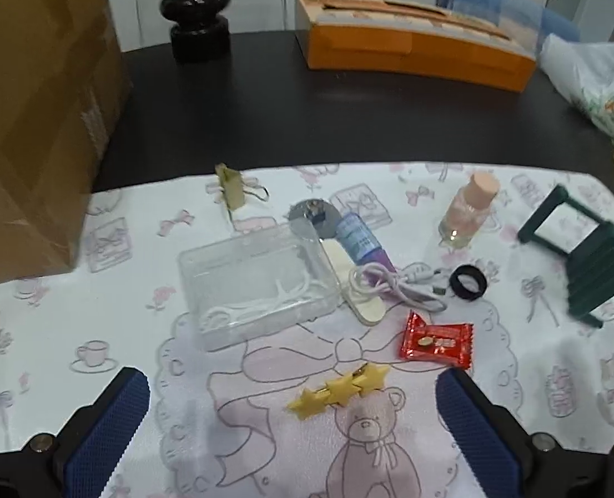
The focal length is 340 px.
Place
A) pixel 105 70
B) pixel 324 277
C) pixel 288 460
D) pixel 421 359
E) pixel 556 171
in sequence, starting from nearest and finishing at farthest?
pixel 288 460 → pixel 421 359 → pixel 324 277 → pixel 105 70 → pixel 556 171

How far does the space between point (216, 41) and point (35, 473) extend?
0.462 meters

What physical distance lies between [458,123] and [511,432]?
0.345 m

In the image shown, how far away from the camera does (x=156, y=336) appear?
191 mm

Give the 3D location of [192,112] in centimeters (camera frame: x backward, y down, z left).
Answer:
(-31.6, -14.1, 11.5)

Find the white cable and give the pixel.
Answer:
[396,284]

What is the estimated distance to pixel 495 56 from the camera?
362 millimetres

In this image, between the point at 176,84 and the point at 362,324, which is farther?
the point at 176,84

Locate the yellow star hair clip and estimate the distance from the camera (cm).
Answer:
[339, 390], 16.9 cm

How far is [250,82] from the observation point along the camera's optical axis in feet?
1.157

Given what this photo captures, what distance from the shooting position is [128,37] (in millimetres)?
945

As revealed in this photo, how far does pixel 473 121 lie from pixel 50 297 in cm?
44.8

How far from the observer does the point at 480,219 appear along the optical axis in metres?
0.214

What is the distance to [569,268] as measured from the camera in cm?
23.3

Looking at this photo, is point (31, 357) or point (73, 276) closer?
point (31, 357)

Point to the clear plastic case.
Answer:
[260, 286]

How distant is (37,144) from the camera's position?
16.2cm

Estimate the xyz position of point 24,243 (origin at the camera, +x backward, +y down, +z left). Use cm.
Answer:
(-17.1, -0.7, 19.0)

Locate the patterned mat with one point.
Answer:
(8, 381)

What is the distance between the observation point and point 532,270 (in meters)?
0.234

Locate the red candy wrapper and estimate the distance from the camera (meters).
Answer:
(438,345), 0.185 meters

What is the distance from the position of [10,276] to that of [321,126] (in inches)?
12.05
